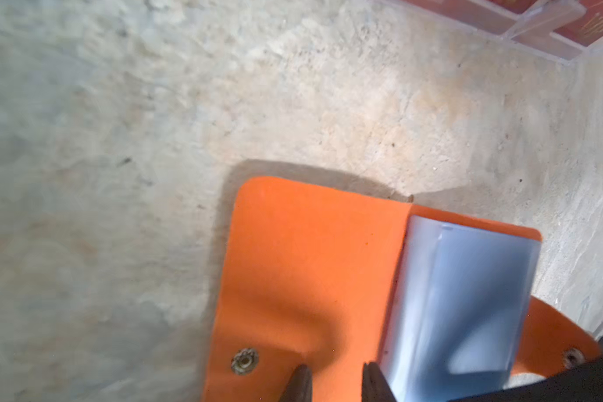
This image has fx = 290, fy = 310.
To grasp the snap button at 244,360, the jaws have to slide left.
